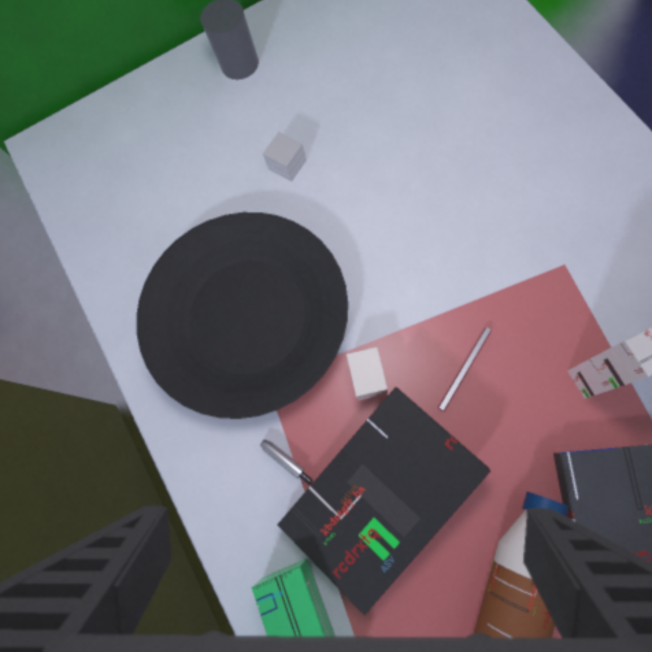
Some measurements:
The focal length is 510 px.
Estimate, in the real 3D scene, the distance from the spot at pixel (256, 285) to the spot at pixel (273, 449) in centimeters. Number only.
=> 14.8
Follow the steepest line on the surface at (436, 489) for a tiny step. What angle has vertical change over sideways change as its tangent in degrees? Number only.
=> 11
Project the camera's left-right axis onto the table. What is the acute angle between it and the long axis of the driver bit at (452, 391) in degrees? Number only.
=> 57
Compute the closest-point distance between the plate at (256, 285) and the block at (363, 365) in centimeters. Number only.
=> 0.8
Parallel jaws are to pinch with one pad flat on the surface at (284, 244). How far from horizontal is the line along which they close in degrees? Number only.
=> 60
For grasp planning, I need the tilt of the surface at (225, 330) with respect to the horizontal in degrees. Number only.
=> 0
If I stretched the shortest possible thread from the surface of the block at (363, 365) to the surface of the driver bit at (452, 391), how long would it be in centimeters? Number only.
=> 4.3
